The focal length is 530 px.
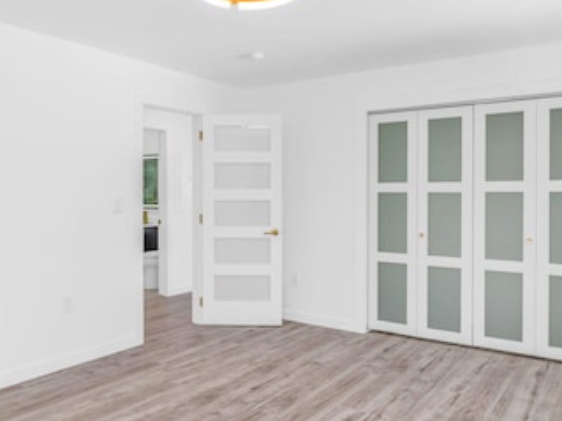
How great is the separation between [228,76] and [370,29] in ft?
6.23

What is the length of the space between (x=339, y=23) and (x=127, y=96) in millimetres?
1894

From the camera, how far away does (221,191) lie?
525 cm

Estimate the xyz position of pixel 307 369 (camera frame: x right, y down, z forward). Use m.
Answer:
(0.19, 1.19, 4.04)

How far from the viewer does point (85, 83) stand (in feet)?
13.2

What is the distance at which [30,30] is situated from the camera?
3610mm

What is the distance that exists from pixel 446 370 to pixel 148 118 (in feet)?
14.4

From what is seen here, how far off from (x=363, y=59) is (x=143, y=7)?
6.74 feet

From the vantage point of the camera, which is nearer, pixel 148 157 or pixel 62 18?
pixel 62 18

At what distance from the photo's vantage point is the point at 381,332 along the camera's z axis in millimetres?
5127

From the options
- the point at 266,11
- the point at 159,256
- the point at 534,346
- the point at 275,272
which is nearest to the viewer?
the point at 266,11

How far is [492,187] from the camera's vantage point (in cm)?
453

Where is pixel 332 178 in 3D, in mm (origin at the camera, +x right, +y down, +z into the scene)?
(487, -317, 5240)

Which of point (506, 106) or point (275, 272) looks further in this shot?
point (275, 272)

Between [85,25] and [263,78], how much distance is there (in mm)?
2104

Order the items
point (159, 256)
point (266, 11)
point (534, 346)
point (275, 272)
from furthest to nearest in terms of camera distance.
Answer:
1. point (159, 256)
2. point (275, 272)
3. point (534, 346)
4. point (266, 11)

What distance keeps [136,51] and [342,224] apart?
2.47 meters

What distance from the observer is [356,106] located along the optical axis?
5.05 meters

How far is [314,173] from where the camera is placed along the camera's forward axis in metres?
5.35

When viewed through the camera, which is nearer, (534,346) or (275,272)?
(534,346)

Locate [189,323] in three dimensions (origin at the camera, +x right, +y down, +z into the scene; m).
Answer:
(-0.94, 1.13, 5.34)

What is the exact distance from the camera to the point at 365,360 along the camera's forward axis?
14.1 ft

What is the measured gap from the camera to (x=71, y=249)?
396cm
